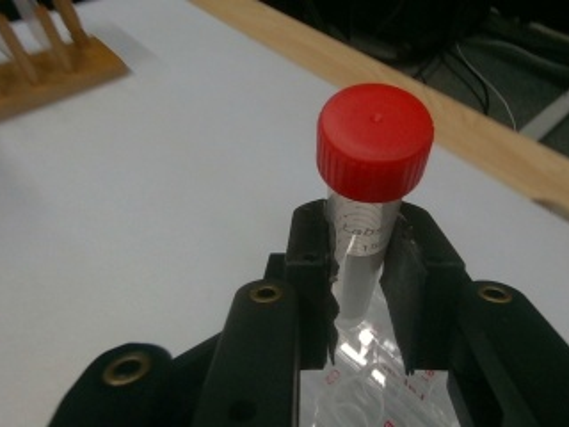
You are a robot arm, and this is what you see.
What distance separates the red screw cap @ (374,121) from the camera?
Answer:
I'd say 6 centimeters.
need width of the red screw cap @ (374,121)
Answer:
I'd estimate 2 centimeters.
